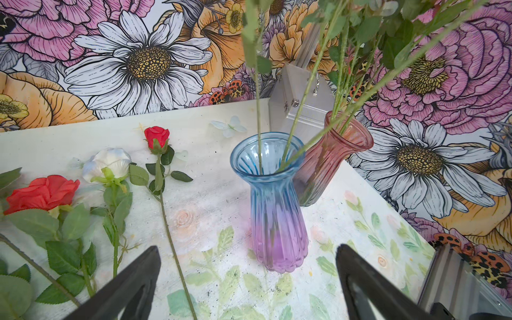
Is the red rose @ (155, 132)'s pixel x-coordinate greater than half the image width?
No.

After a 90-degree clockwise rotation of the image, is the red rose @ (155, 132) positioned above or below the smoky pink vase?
Above.

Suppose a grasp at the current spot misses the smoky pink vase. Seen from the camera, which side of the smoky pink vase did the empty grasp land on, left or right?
Left.

